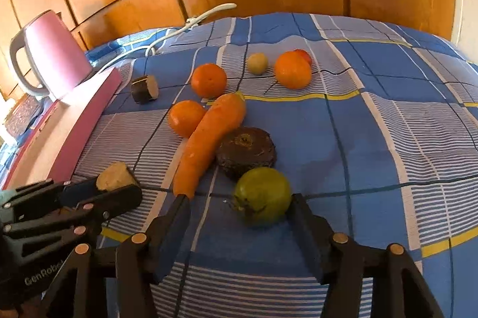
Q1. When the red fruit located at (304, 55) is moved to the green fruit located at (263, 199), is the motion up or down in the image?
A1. down

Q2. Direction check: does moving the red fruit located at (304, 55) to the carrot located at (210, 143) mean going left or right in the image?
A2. left

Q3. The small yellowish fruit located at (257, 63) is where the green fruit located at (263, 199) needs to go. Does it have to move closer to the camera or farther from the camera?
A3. farther

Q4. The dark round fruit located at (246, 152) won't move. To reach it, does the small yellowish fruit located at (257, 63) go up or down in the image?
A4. down

